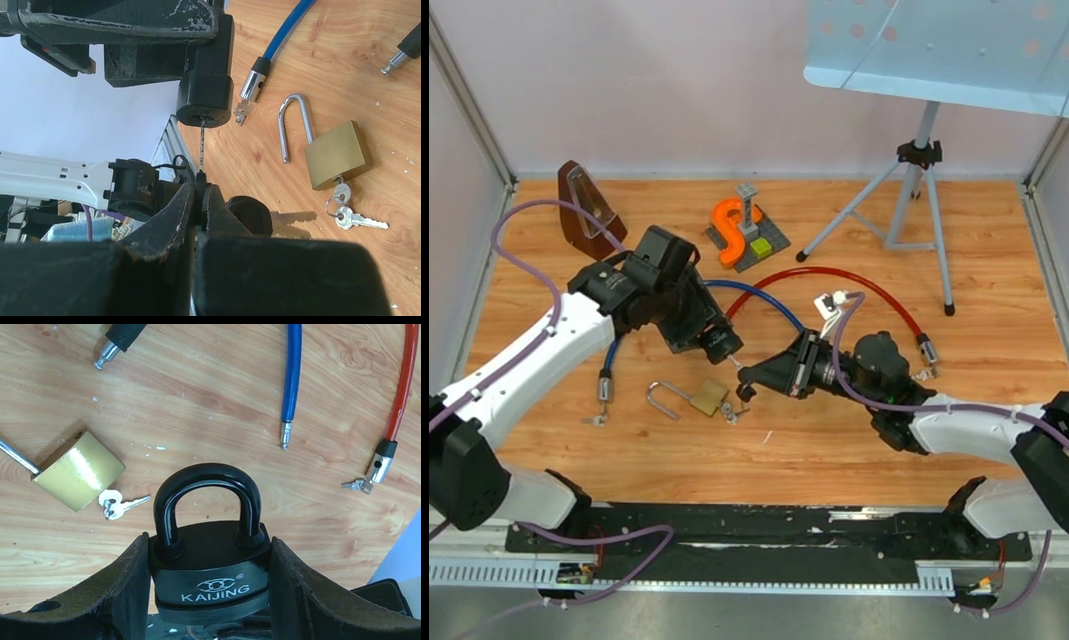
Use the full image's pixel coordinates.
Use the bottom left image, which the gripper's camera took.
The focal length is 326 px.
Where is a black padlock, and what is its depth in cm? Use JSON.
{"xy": [210, 574], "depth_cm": 12.7}
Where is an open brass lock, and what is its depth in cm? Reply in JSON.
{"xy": [77, 470], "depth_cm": 24.8}
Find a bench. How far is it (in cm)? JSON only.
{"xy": [206, 398], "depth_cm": 28.8}
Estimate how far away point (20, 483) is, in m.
0.25
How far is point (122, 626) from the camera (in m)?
0.09
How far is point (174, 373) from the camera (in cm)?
26.3
